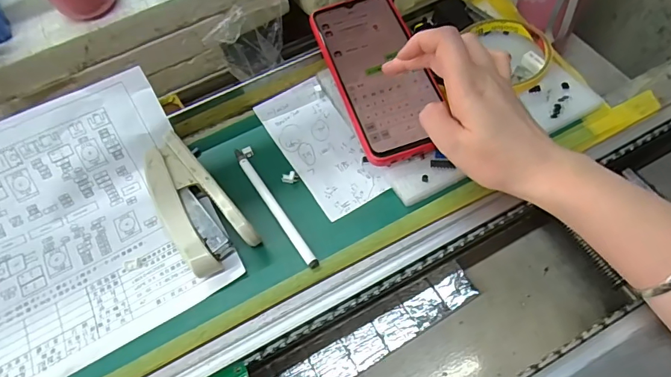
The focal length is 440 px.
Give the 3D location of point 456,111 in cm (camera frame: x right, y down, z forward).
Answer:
(7.8, -5.0, 28.5)

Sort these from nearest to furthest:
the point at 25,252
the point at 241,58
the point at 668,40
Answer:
the point at 25,252
the point at 241,58
the point at 668,40

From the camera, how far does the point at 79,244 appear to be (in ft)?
1.12

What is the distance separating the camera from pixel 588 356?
11.02 inches

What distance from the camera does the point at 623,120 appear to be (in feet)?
1.19

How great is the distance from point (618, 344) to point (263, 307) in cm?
23.2

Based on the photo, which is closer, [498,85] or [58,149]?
[498,85]

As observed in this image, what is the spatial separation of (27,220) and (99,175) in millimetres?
63

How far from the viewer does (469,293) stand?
1.321 ft

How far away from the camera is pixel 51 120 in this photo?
34.5 centimetres

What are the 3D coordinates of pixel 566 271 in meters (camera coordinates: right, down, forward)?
(0.220, 0.080, 0.419)

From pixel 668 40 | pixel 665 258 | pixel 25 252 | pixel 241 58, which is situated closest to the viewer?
pixel 665 258

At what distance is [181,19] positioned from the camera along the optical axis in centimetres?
45.5

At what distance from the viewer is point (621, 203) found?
10.15 inches

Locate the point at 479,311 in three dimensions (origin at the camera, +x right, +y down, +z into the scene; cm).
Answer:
(13.3, 11.4, 40.7)

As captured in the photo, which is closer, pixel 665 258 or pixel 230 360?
pixel 665 258

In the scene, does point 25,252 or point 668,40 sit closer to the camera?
point 25,252

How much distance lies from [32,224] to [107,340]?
0.398 feet

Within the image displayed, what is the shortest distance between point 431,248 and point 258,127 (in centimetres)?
18.2

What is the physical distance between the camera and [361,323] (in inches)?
15.86

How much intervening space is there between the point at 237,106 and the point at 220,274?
155 mm

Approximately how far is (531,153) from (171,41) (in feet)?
1.25

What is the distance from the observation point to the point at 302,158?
0.37 meters
